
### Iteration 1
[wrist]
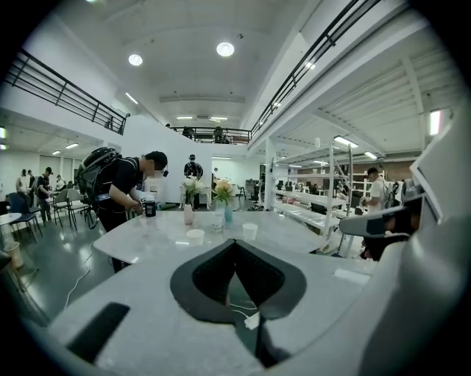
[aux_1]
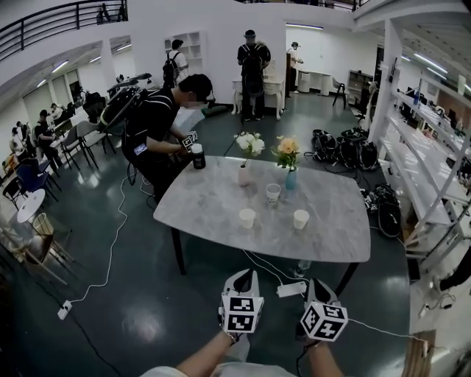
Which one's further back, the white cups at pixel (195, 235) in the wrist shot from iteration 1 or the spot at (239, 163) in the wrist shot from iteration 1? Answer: The spot at (239, 163) in the wrist shot from iteration 1 is deeper.
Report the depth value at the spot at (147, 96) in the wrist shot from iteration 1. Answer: The spot at (147, 96) in the wrist shot from iteration 1 sits about 3.64 m away.

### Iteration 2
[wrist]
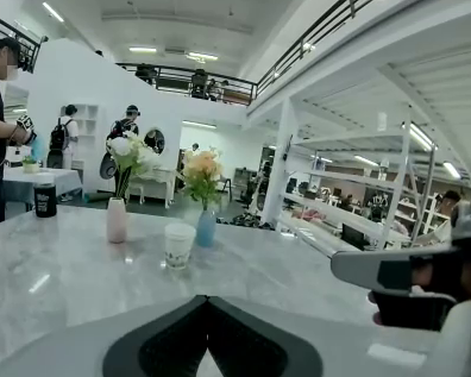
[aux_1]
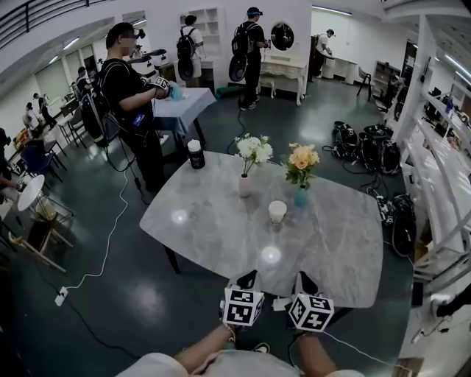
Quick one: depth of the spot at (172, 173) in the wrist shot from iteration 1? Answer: Approximately 3.55 m.
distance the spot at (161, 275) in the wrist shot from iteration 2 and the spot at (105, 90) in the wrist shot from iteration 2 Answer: Somewhere around 4.09 m.
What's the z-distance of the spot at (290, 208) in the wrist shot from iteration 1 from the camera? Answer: 2.72 m.
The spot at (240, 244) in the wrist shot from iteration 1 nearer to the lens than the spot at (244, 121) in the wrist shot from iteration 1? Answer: Yes.
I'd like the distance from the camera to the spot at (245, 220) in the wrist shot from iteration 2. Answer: I'd estimate 3.00 m.
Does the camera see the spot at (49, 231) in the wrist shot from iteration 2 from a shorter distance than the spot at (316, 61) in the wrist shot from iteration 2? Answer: Yes.
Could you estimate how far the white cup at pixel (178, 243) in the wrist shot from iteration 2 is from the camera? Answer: 0.37 m from the camera.
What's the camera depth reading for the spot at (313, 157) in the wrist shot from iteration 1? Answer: The spot at (313, 157) in the wrist shot from iteration 1 sits about 2.17 m away.
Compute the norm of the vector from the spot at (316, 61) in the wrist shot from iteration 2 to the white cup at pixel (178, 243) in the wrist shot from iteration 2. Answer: Approximately 2.96 m.
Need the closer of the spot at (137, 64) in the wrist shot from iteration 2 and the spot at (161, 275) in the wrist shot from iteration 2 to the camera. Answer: That would be the spot at (161, 275) in the wrist shot from iteration 2.
